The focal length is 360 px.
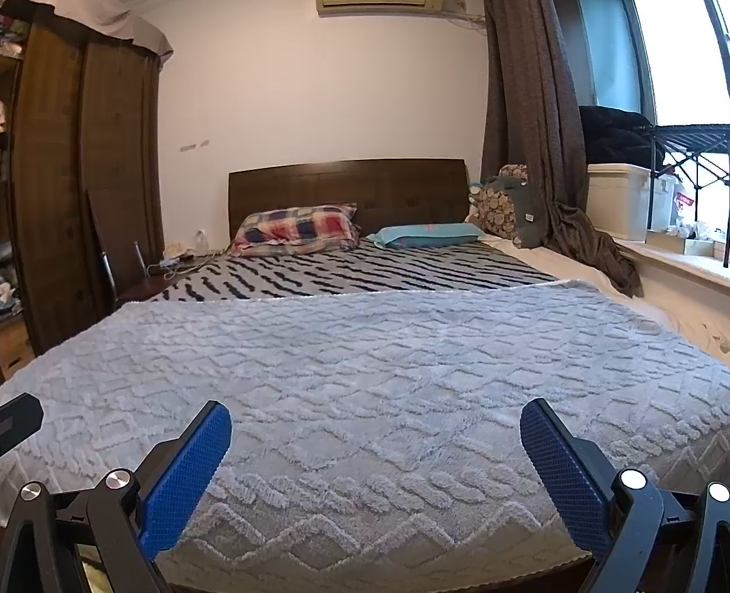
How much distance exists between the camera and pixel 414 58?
6.336ft

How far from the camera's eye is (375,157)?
2.108 m

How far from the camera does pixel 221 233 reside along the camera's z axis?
2191mm

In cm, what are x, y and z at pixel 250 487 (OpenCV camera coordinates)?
(-12.1, 19.8, 32.5)

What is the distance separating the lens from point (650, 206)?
1.075 metres

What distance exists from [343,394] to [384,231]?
147.6 cm

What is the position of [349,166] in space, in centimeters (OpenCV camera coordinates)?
(-9.5, -78.3, 207.4)

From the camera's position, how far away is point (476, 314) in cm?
77.7

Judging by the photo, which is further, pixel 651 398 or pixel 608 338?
pixel 608 338

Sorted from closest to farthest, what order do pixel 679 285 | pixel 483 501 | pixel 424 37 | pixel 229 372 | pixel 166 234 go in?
pixel 483 501
pixel 229 372
pixel 679 285
pixel 424 37
pixel 166 234

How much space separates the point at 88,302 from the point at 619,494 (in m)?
2.024

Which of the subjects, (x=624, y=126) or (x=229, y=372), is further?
(x=624, y=126)

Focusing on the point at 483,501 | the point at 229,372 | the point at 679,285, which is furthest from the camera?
the point at 679,285

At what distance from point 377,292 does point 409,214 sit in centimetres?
126.8

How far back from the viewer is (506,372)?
0.516m

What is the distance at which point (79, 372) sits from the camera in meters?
0.543

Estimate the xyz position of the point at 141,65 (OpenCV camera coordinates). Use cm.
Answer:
(-148.6, -153.5, 166.6)

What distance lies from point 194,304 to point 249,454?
706 mm

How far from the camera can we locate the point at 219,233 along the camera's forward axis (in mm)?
2188

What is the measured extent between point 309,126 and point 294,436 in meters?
2.066

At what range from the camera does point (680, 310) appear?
0.816 meters

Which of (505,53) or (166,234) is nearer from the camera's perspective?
(505,53)

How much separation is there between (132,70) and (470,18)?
2230 mm
